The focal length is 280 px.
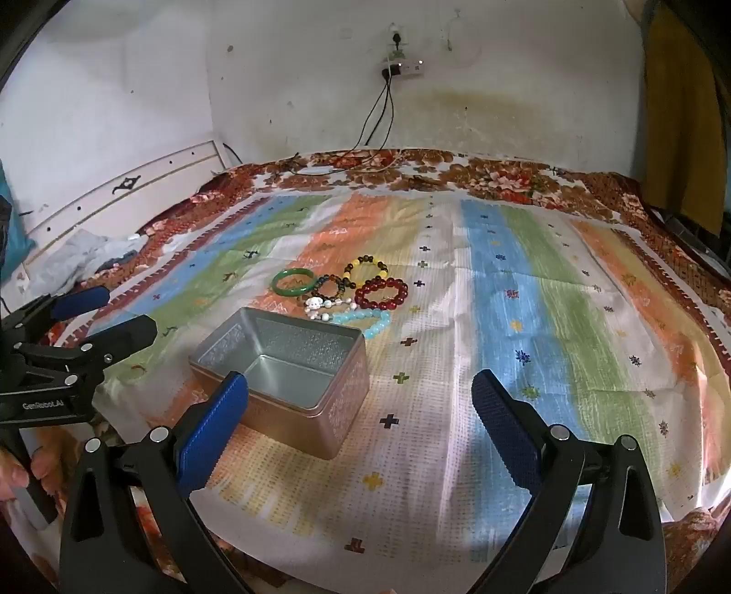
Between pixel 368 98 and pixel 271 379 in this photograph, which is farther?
pixel 368 98

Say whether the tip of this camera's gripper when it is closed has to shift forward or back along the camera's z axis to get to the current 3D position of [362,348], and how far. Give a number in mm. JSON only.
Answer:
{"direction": "forward", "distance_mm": 104}

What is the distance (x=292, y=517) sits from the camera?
15.7cm

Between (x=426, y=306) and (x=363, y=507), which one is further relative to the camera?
(x=426, y=306)

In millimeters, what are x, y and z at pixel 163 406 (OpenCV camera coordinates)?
(-225, 120, 238)

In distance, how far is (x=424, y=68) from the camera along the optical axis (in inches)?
31.97

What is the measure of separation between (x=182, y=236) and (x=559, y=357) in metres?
0.898

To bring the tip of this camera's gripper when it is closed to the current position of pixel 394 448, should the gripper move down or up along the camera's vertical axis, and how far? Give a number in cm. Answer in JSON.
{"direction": "down", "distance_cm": 8.5}

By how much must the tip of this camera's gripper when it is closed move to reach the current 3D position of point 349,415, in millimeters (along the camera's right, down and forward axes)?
(-14, 61, 93)

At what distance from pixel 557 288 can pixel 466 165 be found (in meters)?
0.719

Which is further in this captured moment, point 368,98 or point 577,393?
point 368,98

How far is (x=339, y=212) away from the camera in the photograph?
687 millimetres

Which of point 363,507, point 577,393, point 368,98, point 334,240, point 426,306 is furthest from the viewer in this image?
point 368,98

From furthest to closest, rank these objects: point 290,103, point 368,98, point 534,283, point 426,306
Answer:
point 290,103
point 368,98
point 534,283
point 426,306

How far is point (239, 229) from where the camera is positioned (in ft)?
2.195

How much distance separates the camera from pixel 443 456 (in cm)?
19.5

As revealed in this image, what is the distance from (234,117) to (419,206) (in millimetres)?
1128

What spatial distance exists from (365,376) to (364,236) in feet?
1.234

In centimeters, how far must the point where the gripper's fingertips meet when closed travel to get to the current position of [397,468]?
11.6

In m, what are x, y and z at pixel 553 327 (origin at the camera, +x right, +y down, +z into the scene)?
(0.257, 0.038, 0.318)

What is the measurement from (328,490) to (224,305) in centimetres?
31.9

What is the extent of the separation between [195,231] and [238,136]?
0.798 metres

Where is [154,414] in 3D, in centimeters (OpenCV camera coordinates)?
(-23.2, 12.7, 22.7)

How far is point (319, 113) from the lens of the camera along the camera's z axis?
1031 mm

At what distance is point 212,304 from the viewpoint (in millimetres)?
401

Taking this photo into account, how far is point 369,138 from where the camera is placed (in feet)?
3.478

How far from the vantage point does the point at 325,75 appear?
0.911 metres
